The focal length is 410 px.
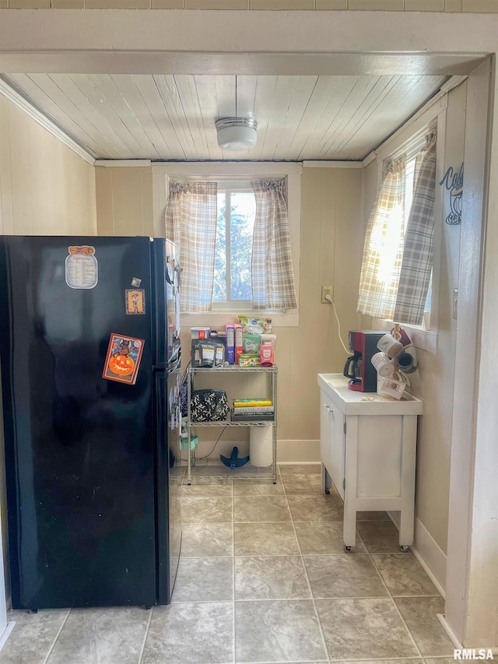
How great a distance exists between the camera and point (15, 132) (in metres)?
1.93

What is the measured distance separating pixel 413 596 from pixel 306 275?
2.12 metres

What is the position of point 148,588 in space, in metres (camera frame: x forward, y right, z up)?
(1.78, -0.43, -1.10)

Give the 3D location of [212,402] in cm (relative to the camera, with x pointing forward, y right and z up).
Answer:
(295, -26, -50)

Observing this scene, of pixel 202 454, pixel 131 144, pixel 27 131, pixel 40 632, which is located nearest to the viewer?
pixel 40 632

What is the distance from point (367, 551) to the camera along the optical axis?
221 cm

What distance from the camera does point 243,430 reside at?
3.27 m

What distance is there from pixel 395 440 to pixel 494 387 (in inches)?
31.6

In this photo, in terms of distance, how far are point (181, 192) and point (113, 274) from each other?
5.35 feet

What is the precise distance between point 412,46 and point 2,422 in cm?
205

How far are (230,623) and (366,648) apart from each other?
54 cm

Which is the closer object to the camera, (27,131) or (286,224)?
(27,131)

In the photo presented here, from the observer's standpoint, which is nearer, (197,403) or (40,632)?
(40,632)

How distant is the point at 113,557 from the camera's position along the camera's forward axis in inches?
69.4

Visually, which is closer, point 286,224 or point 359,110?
point 359,110

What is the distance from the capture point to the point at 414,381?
2.28 metres

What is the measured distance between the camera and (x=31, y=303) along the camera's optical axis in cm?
167

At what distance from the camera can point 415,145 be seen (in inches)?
92.0

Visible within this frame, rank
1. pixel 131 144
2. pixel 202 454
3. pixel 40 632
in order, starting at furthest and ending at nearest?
pixel 202 454 > pixel 131 144 > pixel 40 632

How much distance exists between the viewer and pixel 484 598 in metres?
1.54

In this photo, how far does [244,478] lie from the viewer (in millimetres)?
3064

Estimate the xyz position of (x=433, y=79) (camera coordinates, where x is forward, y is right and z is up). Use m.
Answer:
(1.86, 0.83, 1.13)

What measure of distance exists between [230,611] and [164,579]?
0.32m
